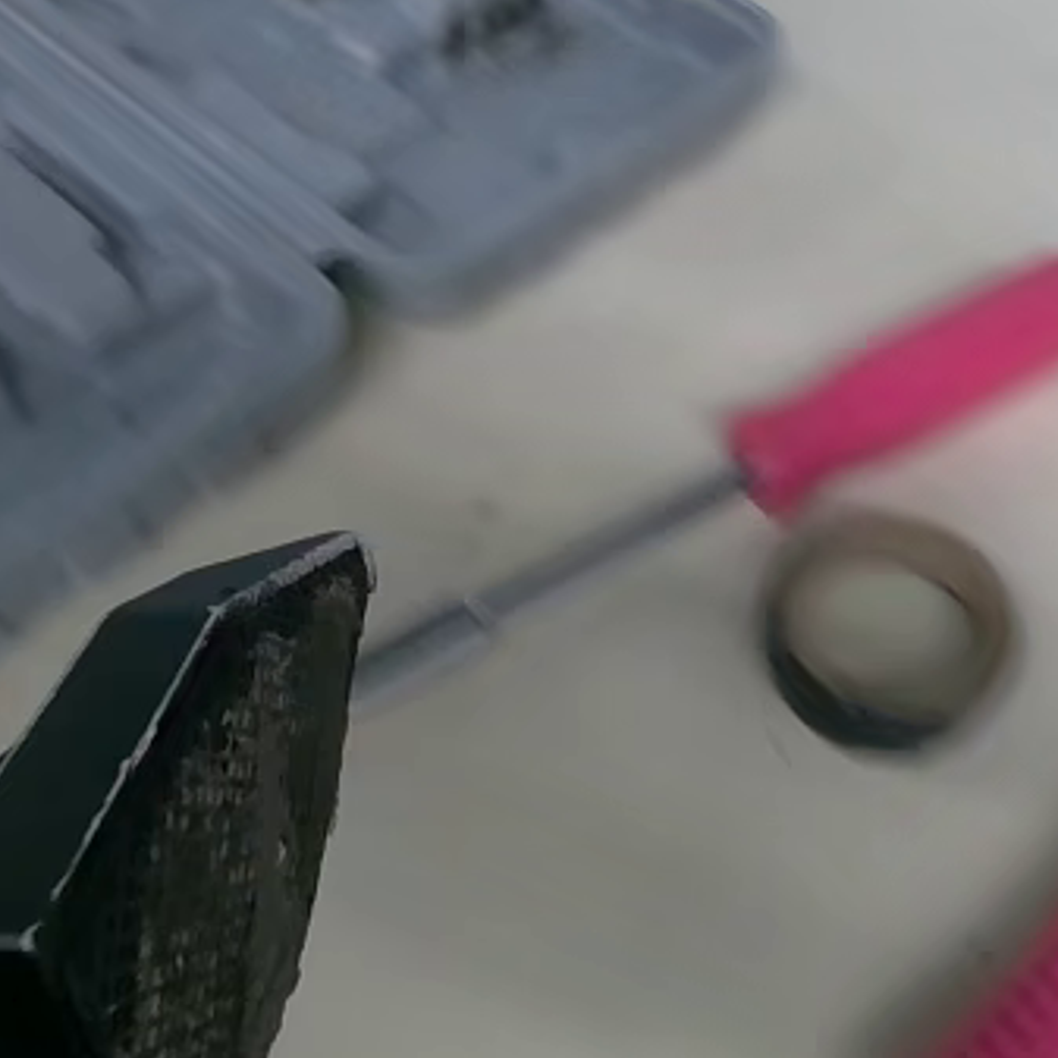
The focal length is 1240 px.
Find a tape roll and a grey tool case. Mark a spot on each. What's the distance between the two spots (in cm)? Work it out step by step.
Tape roll: at (864, 704), depth ≈ 19.8 cm
Grey tool case: at (221, 45), depth ≈ 29.0 cm
Gap across the image ≈ 19.5 cm
Depth gap = 29.0 - 19.8 = 9.2 cm
Straight-line distance = √(gap across the image² + depth gap²) = √(19.5² + 9.2²) = 21.6 cm
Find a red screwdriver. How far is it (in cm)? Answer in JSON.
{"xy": [974, 350], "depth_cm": 22.8}
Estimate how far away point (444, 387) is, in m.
0.234
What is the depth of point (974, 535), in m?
0.221
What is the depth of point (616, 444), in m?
0.228
